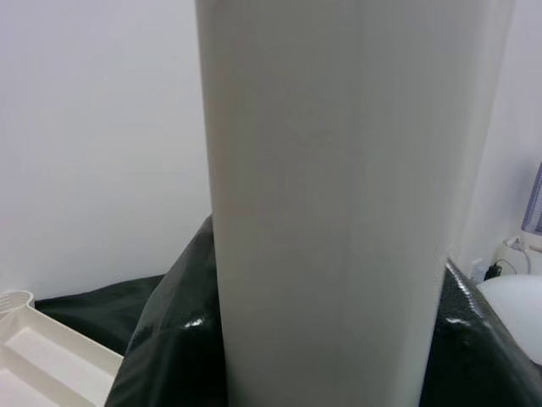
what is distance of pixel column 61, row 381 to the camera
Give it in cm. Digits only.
44.1

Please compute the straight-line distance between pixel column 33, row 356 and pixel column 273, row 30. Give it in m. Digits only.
0.591

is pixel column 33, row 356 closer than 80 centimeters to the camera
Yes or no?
Yes.

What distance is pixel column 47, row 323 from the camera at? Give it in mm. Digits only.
512

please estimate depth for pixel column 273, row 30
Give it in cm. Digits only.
5.1

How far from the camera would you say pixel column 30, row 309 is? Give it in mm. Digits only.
499

